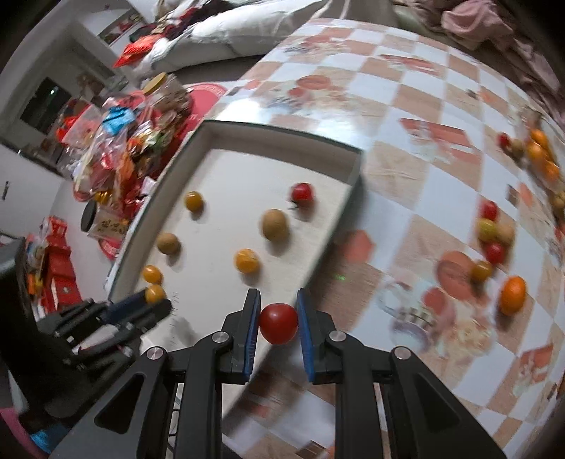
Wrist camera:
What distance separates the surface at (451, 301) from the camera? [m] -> 0.141 metres
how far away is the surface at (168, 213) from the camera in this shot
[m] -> 0.261 metres
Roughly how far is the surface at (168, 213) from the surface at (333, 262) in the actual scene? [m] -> 0.215 metres
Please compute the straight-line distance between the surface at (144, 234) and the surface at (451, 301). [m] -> 0.348 metres
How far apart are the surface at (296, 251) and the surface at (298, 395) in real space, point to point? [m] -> 0.137 metres
